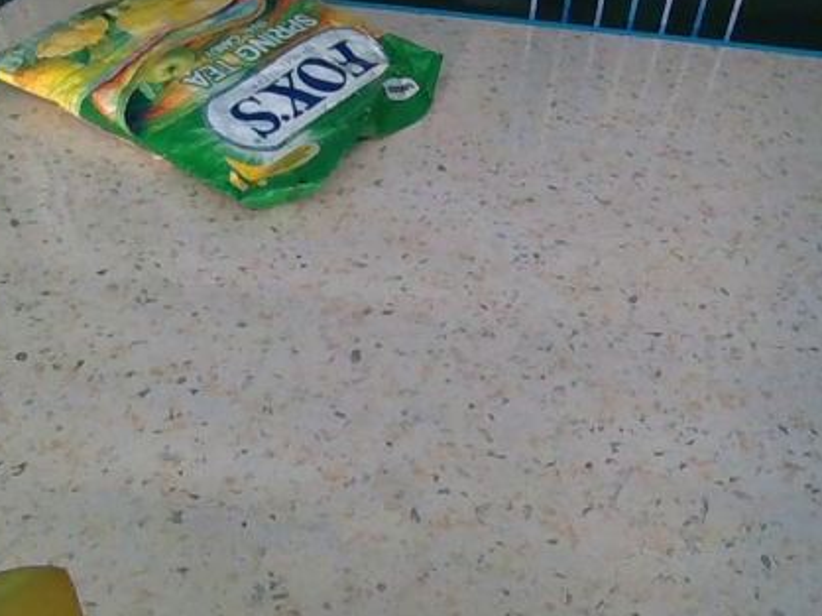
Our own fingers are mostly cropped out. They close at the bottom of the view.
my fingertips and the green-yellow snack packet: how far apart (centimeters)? 26.7 centimeters
